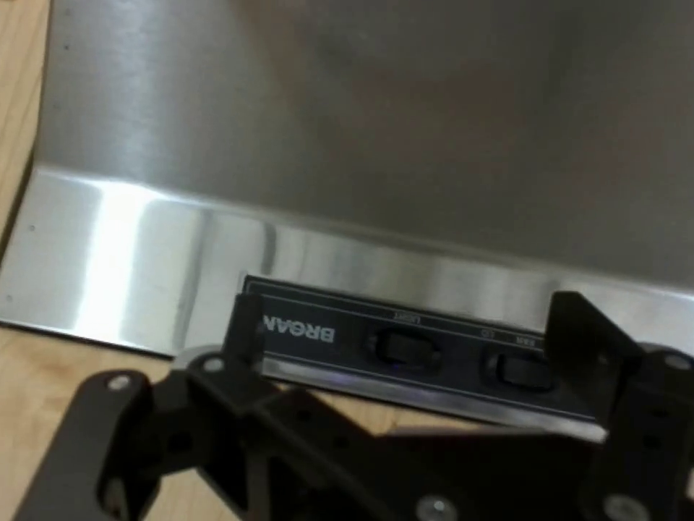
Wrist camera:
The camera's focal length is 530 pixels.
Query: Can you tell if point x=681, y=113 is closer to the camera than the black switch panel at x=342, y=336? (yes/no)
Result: Yes.
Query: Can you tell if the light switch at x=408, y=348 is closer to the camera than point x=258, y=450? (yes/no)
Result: No.
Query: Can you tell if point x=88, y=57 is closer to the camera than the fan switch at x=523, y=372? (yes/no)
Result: Yes.
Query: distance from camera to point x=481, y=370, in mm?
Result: Roughly 215 millimeters from the viewpoint.
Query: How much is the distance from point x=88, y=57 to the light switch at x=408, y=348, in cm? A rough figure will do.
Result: Looks like 16 centimeters.
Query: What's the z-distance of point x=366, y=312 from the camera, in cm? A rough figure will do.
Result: About 21 centimeters from the camera.
